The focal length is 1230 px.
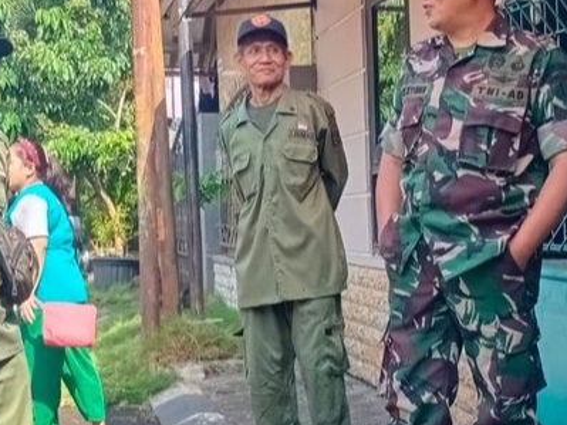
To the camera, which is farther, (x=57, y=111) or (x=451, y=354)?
(x=57, y=111)

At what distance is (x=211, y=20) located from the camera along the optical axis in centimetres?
1379

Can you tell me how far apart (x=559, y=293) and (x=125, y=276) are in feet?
39.5

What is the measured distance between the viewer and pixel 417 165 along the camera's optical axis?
3.66 m

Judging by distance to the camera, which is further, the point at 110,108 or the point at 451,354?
the point at 110,108

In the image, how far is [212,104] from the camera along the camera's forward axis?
1531 cm

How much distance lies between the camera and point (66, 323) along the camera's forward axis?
6105 mm

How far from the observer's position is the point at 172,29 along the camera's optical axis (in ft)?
46.9

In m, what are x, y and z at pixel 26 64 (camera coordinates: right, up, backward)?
(-3.59, 2.06, -17.16)

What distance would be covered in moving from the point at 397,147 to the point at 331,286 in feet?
3.64

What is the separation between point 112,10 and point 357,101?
10.1 m

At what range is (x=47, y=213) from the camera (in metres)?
5.88

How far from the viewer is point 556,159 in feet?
11.2

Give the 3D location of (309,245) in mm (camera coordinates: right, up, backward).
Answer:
(99, -127, -4748)

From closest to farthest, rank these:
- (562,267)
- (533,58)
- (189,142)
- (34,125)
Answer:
(533,58) < (562,267) < (189,142) < (34,125)

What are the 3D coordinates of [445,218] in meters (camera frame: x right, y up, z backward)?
(0.47, -0.02, -3.53)

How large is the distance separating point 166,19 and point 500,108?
10087mm

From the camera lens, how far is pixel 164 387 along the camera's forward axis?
8.08m

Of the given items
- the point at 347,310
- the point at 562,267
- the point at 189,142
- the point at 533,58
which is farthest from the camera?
the point at 189,142

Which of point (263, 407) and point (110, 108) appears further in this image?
point (110, 108)

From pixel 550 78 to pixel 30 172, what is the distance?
317 cm

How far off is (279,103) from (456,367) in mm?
1598

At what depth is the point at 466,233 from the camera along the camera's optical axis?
3.48 m
